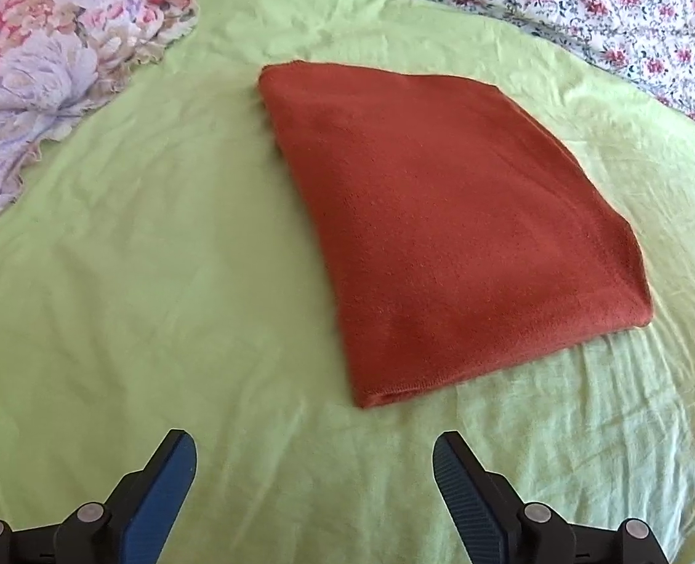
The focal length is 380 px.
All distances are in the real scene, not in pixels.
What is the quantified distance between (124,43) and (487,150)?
18.23 inches

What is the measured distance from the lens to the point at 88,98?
1.100ft

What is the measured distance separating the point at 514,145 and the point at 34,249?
403 mm

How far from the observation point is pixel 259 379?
19.1cm

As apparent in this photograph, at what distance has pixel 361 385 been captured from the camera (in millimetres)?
186

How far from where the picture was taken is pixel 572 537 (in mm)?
56

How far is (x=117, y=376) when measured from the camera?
0.178 meters

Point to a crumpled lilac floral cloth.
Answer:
[13,82]

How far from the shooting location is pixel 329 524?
154mm

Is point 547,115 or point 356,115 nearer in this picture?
point 356,115

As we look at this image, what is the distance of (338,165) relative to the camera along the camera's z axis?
24.9 centimetres

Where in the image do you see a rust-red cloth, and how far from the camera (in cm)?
[452, 216], 23.2 cm

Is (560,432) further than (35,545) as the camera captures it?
Yes

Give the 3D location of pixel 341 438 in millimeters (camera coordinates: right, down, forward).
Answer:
(-2, 79, 180)

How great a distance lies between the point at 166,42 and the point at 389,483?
1.816 feet

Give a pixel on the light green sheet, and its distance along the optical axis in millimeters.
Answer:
[136, 303], 206 millimeters

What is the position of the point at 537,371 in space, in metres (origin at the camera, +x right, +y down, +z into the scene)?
(0.124, 0.054, 0.219)

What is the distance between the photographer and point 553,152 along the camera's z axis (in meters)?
0.285

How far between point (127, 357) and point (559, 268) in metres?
0.279
